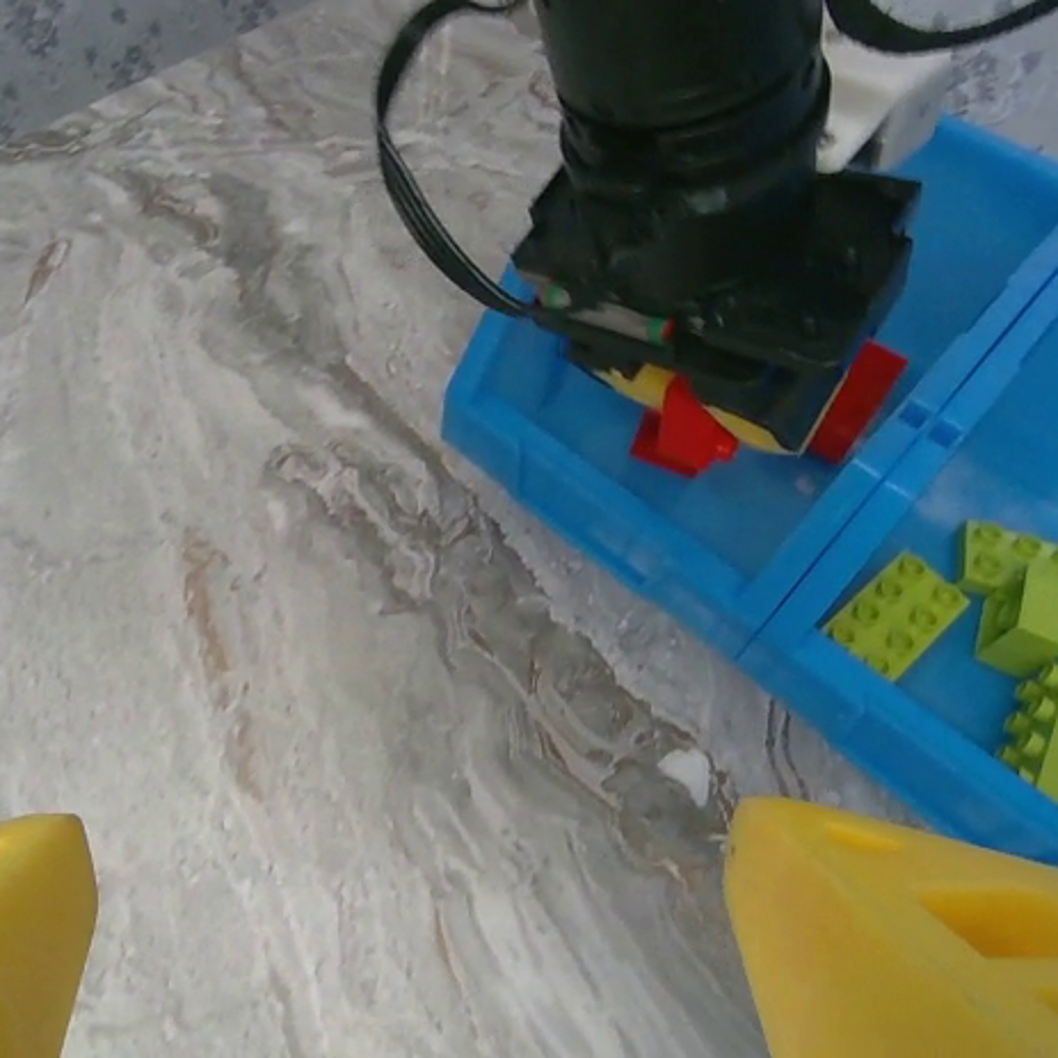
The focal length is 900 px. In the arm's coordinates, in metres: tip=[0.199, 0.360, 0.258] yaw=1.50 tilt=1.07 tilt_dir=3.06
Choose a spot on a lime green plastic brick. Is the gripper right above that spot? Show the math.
Lime green plastic brick: pixel (906, 606)
Going straight down, the gripper lands at: (403, 1052)
Error right in the picture ~ 0.203 m
Error up in the picture ~ 0.147 m
Picture right, in the arm's axes = (cos(yaw), sin(yaw)) = (cos(1.50), sin(1.50)) = (0.071, 0.997)
Picture up, in the arm's axes = (-sin(yaw), cos(yaw)) = (-0.997, 0.071)
Move = error right * picture right + error up * picture up = 0.203 * (0.071, 0.997) + 0.147 * (-0.997, 0.071) = (-0.132, 0.213) m
New position = tip + move = (0.199, 0.360) + (-0.132, 0.213) = (0.067, 0.573) m
Length of the move = sqrt((-0.132)**2 + 0.213**2) = 0.251 m
Lined up (within 0.02 m)? 0.251 >= 0.02, so no
